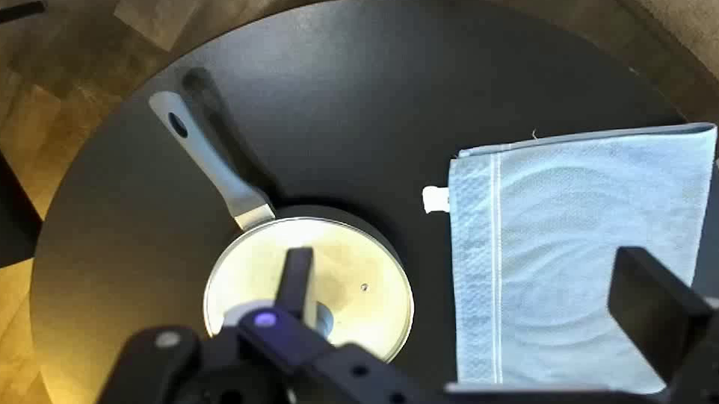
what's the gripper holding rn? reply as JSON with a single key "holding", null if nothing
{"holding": null}
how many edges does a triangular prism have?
9 edges
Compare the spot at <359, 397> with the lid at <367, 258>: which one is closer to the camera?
The spot at <359, 397> is closer to the camera.
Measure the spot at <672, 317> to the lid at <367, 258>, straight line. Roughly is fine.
roughly 0.59 m
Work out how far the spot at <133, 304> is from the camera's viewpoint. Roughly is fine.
Estimated at 0.77 m.
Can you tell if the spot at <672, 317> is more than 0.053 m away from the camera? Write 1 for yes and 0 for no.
1
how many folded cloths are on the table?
There is one folded cloth on the table.
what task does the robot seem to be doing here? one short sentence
It looks like a kitchen task with the lidded pan, possibly taking off or placing the lid, but one frame can't confirm it.
